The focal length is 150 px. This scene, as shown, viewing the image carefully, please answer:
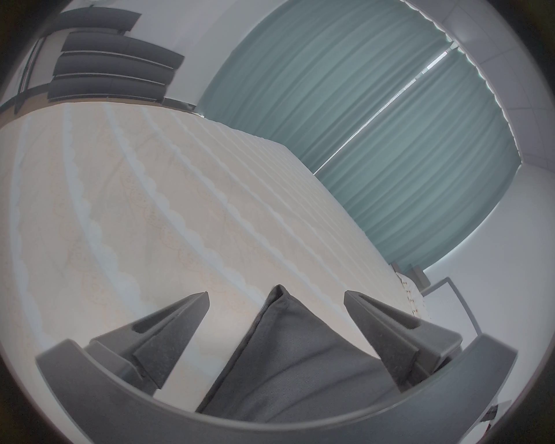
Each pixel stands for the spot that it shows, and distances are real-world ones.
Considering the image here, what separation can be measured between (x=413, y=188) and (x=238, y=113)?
1.939 m

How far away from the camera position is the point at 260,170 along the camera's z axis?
387 millimetres

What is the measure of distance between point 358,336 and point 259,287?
0.727 feet

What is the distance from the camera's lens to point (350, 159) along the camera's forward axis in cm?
119.6

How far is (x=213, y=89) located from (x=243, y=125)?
688 millimetres

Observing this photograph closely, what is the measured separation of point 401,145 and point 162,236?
5.338ft

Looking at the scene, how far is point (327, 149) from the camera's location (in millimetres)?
1245

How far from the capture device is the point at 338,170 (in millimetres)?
1265

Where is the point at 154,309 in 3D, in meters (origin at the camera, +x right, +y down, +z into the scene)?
(-0.089, 0.063, 0.080)

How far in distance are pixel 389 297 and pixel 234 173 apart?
74.6 centimetres

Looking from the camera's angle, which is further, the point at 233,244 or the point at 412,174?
the point at 412,174

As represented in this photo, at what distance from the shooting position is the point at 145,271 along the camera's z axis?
9.1 cm

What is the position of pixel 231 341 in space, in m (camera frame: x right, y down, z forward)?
(-0.038, 0.099, 0.101)

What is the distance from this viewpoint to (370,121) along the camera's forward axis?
1017mm

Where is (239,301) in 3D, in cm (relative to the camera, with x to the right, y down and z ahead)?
(-3.6, 7.7, 13.2)

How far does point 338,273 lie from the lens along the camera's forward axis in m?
0.316

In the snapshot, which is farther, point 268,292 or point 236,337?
point 268,292

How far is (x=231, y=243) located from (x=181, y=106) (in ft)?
6.657

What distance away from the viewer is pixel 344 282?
305 mm

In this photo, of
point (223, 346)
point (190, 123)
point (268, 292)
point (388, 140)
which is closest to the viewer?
point (223, 346)

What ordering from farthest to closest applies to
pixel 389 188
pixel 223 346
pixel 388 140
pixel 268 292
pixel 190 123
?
pixel 389 188, pixel 388 140, pixel 190 123, pixel 268 292, pixel 223 346

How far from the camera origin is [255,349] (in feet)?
0.343

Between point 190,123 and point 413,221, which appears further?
point 413,221
